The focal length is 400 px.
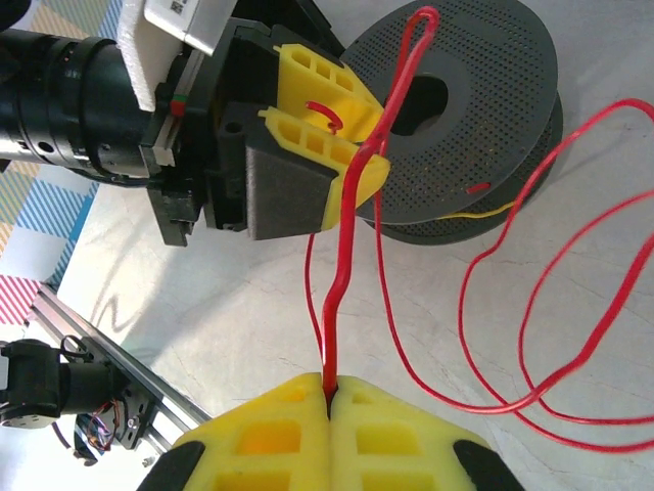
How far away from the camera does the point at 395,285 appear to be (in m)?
0.357

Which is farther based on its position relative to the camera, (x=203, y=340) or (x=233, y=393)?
(x=203, y=340)

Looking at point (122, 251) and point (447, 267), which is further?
point (122, 251)

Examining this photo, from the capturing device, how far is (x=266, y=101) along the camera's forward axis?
0.198 metres

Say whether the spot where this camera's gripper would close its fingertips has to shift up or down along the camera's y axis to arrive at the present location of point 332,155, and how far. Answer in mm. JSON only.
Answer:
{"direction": "up", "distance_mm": 73}

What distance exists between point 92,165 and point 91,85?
3.4cm

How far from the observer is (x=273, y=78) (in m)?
0.188

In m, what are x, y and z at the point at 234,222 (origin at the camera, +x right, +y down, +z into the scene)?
(-0.042, -0.012, 0.193)

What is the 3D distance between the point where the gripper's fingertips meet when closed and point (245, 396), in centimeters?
35.4

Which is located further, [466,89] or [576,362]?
[466,89]

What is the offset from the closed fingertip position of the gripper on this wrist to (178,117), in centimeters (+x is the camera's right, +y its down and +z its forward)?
(-5.7, -8.5, 6.1)

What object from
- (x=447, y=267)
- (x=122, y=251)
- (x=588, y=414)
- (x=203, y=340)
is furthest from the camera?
(x=122, y=251)

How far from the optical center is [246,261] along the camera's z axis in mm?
465

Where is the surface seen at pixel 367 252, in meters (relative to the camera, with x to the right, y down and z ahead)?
(0.043, 0.005, 0.382)

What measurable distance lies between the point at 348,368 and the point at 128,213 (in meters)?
0.458

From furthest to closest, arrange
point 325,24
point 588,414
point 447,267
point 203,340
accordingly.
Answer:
point 203,340, point 325,24, point 447,267, point 588,414

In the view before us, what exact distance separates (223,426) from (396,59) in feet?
1.099

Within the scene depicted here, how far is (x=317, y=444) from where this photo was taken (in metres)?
0.063

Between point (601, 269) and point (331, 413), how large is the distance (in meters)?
0.281

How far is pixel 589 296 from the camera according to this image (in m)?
0.277

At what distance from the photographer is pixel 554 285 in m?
0.291

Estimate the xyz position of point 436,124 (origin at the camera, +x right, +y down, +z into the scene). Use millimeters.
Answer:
(86, -92, 300)

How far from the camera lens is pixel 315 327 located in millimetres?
390

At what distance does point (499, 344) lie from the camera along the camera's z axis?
0.987ft

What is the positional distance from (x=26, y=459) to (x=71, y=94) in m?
0.693

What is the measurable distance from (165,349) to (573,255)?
0.454m

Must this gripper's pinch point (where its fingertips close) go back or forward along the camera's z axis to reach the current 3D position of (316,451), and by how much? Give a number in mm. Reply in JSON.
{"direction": "back", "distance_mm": 32}
